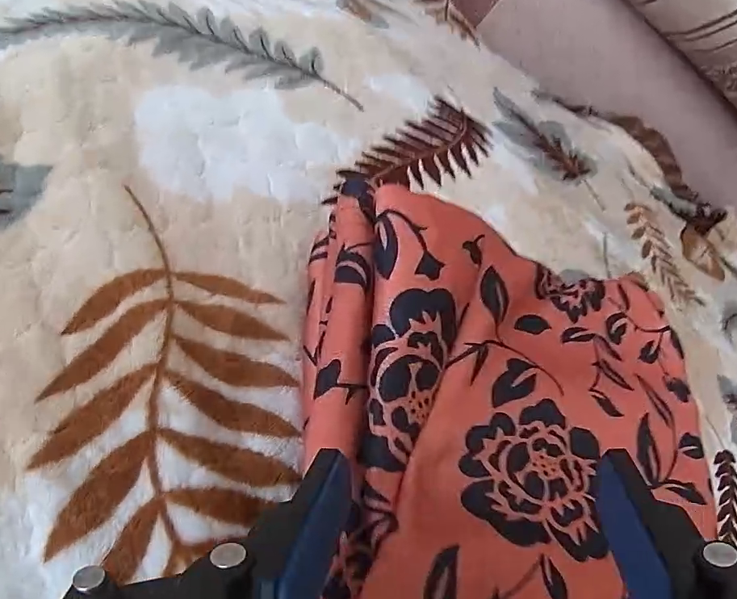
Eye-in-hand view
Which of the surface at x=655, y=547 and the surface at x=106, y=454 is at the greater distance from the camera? surface at x=106, y=454
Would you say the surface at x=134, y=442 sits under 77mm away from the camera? no
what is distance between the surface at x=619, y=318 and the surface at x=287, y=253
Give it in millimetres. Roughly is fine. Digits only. 191
